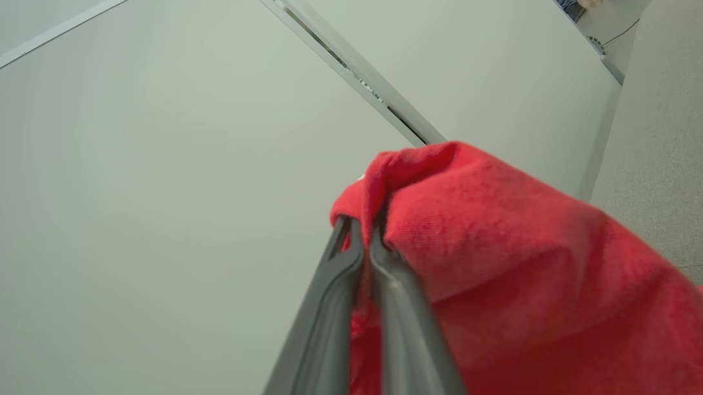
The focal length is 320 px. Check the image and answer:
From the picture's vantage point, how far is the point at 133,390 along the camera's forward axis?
41.0 cm

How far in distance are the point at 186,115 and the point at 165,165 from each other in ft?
0.309

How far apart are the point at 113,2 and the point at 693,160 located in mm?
954

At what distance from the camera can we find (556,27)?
1.023 meters

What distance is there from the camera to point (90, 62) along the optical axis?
479 millimetres

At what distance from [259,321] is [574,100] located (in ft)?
3.636

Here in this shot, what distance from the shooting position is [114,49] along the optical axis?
0.490m

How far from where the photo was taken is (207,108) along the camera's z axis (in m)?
0.539

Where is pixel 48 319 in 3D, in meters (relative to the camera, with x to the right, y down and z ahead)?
(-0.393, 0.160, 0.391)

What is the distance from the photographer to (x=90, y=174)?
0.452m

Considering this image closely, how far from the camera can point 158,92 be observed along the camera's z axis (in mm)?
513

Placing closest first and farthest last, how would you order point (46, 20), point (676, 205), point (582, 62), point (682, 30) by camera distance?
point (676, 205) < point (46, 20) < point (682, 30) < point (582, 62)

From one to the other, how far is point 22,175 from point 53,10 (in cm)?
31.8

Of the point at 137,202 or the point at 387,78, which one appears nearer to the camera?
the point at 137,202

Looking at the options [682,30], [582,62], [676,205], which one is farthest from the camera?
[582,62]

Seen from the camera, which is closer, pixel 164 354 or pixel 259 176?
pixel 164 354

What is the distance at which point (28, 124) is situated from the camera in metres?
0.443

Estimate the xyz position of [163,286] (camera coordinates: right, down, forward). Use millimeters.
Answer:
(-273, 129, 453)

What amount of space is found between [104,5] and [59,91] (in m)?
0.190

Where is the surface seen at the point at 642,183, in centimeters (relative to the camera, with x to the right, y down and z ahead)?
(47.8, -2.3, 48.6)

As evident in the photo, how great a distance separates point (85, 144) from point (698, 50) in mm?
1122

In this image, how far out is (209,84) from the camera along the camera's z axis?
55.0cm

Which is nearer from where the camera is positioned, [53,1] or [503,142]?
[53,1]
